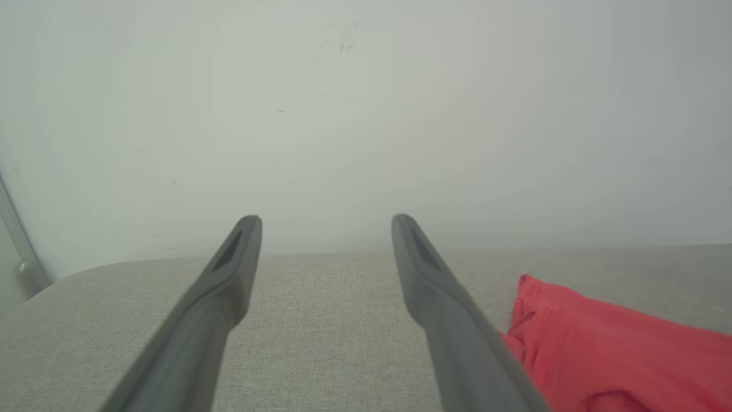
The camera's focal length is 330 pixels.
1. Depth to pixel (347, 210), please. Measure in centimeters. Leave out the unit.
60.4
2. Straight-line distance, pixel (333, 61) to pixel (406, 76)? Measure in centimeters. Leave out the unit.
11.5
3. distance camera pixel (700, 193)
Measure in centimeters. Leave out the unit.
63.9
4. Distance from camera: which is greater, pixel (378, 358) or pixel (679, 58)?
pixel (679, 58)
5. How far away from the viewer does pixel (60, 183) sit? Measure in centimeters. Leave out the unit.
55.1
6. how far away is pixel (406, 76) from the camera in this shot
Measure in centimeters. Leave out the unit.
51.7
